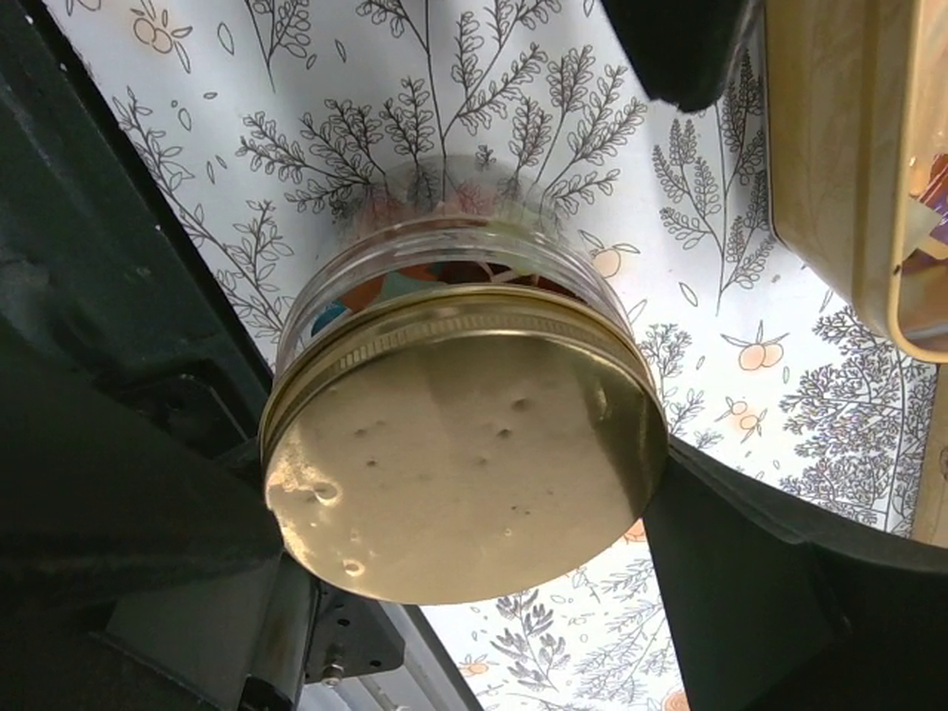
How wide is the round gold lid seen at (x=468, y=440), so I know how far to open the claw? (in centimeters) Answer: 8 cm
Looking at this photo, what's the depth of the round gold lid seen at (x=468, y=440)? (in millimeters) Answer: 110 mm
